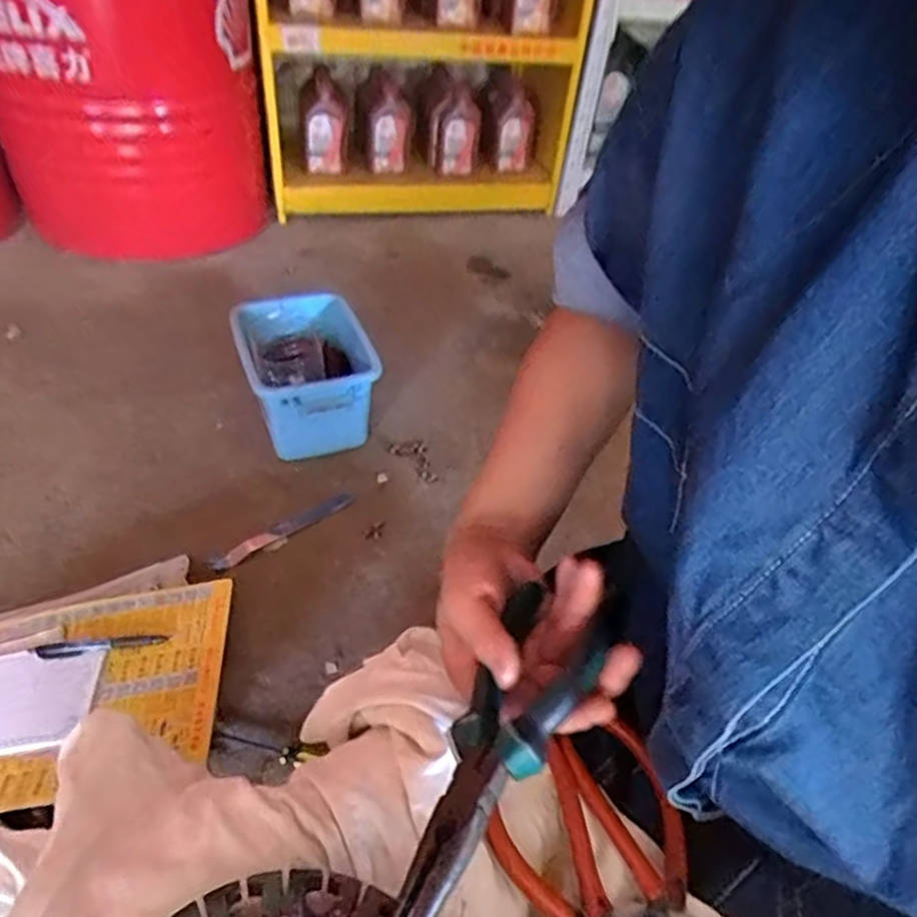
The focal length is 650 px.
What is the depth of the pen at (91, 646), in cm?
65.7
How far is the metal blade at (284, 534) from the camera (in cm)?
94.0
